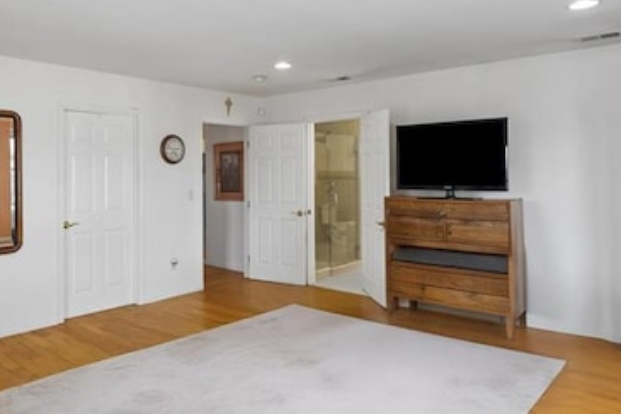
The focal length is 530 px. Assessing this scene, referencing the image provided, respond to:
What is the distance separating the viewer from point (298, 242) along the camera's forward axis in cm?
670

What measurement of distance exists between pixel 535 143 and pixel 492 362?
6.85ft

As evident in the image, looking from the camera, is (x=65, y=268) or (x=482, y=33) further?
(x=65, y=268)

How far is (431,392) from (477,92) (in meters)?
3.10

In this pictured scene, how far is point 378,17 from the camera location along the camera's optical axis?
12.2ft

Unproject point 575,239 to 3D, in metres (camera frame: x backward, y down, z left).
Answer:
(-4.75, 0.29, -2.25)

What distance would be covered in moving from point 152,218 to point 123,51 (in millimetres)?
1970

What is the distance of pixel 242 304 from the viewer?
5657mm

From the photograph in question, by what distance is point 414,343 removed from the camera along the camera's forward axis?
4316 millimetres

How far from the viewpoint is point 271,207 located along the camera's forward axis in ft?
22.7

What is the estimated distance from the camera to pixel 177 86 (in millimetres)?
6027

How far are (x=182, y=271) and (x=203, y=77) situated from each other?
2196mm

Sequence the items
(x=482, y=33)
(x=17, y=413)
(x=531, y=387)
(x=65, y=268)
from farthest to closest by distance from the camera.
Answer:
(x=65, y=268)
(x=482, y=33)
(x=531, y=387)
(x=17, y=413)

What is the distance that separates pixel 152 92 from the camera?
5748 mm

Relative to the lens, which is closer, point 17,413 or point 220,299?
point 17,413

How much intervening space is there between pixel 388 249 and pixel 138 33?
301 centimetres

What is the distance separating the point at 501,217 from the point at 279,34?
93.3 inches

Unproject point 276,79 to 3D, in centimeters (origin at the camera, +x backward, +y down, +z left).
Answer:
(-575, -133, 38)

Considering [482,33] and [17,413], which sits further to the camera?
[482,33]

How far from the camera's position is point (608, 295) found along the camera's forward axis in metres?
4.58

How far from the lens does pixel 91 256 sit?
5178 mm

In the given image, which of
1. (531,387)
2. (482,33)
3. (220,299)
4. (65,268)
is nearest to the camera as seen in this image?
(531,387)

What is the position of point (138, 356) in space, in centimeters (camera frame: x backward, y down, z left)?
(-385, 114, 131)
